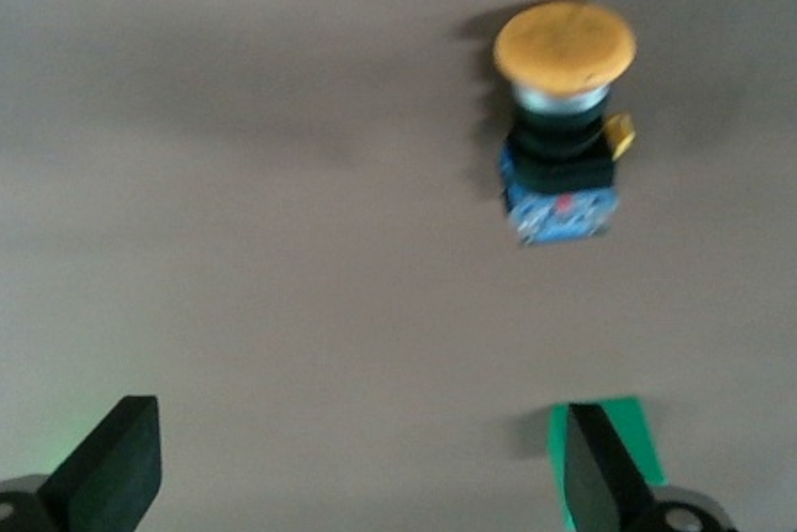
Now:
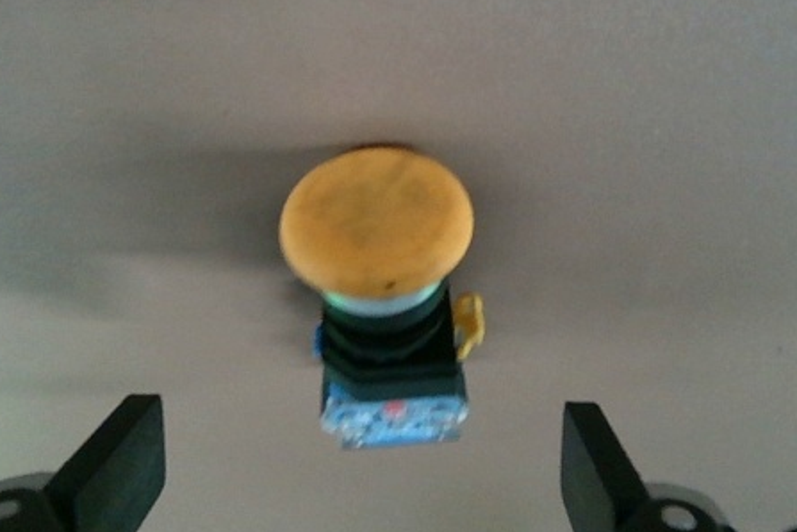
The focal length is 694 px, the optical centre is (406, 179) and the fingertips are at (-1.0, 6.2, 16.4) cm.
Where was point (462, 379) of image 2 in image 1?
[615, 178]
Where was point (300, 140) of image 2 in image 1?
out of view
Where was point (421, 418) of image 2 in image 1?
[582, 212]
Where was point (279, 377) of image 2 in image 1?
[459, 209]
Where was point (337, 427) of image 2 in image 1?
[518, 225]
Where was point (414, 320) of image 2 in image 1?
[586, 122]
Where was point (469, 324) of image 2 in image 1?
[620, 134]
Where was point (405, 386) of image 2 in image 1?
[575, 180]
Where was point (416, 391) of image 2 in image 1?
[582, 185]
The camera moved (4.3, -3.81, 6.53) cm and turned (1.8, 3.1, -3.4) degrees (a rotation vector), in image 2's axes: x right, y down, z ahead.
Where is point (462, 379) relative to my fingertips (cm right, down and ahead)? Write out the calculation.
Same point in image 1: (615, 178)
Lens distortion: small
With the camera's turn undone = (615, 178) rotated by (-1.8, -3.1, 3.4) degrees = (574, 211)
Parallax in y = 211 − 379 = -168 px
Pixels from centre = 211 − 179 = 32 px
Depth = (focal length × move down − pixels from centre × move ahead) / parallax = (694 × (-3.81) − 32 × 6.53) / (-168) = (-2644.14 − 208.96) / (-168) = -2853.1 / (-168) = 17.0 cm
Right of the camera = (x − centre x) × depth / focal length = (462 − 406) × 17.0 / 694 = 1.4 cm
Down from the camera = (y − centre y) × depth / focal length = (379 − 179) × 17.0 / 694 = 4.9 cm
From the fingertips = (right, down, depth) − fingertips = (1.4, 4.9, 17.0) − (-1.0, 6.2, 16.4) = (2.4, -1.3, 0.6) cm
Between the fingers? maybe
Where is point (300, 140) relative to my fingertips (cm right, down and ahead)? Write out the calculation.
Same point in image 1: out of view, so can't triangulate
Depth ≈ 14.9 cm
Right of the camera = (x − centre x) × depth / focal length = (300 − 406) × 14.9 / 694 = -2.3 cm
Down from the camera = (y − centre y) × depth / focal length = (140 − 179) × 14.9 / 694 = -0.8 cm
From the fingertips = (right, down, depth) − fingertips = (-2.3, -0.8, 14.9) − (-1.0, 6.2, 16.4) = (-1.3, -7.0, -1.5) cm
Between the fingers? no
